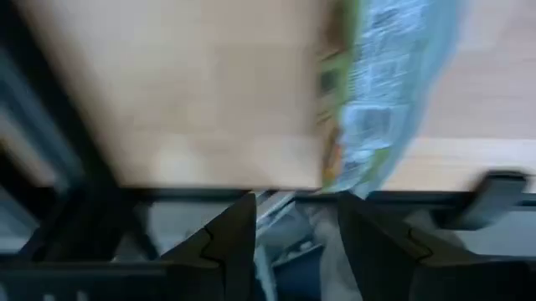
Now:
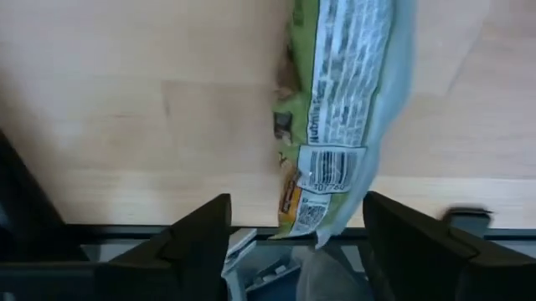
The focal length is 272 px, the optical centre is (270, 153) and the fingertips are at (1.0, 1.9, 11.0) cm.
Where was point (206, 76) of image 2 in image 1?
[248, 38]
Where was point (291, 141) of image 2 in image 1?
[336, 99]
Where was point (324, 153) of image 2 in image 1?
[367, 110]
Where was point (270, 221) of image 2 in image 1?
[308, 182]
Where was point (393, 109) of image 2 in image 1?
[437, 63]
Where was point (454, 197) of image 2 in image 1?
[493, 160]
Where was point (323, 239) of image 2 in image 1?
[363, 195]
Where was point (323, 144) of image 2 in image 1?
[367, 101]
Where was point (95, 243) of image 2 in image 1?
[145, 204]
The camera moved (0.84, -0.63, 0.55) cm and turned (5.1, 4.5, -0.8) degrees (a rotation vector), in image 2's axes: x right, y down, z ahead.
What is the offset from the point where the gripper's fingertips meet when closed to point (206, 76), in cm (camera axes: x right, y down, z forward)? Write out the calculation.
Same point in image 1: (248, 38)
Lens distortion: small
With the camera's turn undone = (248, 38) rotated by (-5.1, -4.5, 0.8) degrees = (229, 64)
Shift in x = 229 - 206 = 23 px
Pixels from centre = 229 - 270 = -41 px
Depth = (focal length * move right - pixels from centre * move ahead) / shift = (272 * 0.84 - (-41) * 0.55) / 23 = (228.48 - (-22.55)) / 23 = 251.03 / 23 = 10.9 cm
Right of the camera = (x - centre x) * depth / focal length = (206 - 270) * 10.9 / 272 = -2.6 cm
Down from the camera = (y - centre y) * depth / focal length = (76 - 153) * 10.9 / 272 = -3.1 cm
From the fingertips = (right, down, depth) - fingertips = (-2.6, -3.1, 10.9) - (1.0, 1.9, 11.0) = (-3.6, -5.0, -0.1) cm
Between the fingers? no
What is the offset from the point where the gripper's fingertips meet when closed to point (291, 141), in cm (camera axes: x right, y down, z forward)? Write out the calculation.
Same point in image 1: (336, 99)
Lens distortion: small
With the camera's turn undone = (336, 99) rotated by (-5.1, -4.5, 0.8) degrees = (314, 125)
Shift in x = 314 - 291 = 23 px
Pixels from centre = 314 - 270 = 44 px
Depth = (focal length * move right - pixels from centre * move ahead) / shift = (272 * 0.84 - 44 * 0.55) / 23 = (228.48 - 24.2) / 23 = 204.28 / 23 = 8.9 cm
Right of the camera = (x - centre x) * depth / focal length = (291 - 270) * 8.9 / 272 = 0.7 cm
Down from the camera = (y - centre y) * depth / focal length = (141 - 153) * 8.9 / 272 = -0.4 cm
From the fingertips = (right, down, depth) - fingertips = (0.7, -0.4, 8.9) - (1.0, 1.9, 11.0) = (-0.3, -2.3, -2.1) cm
Between the fingers? no
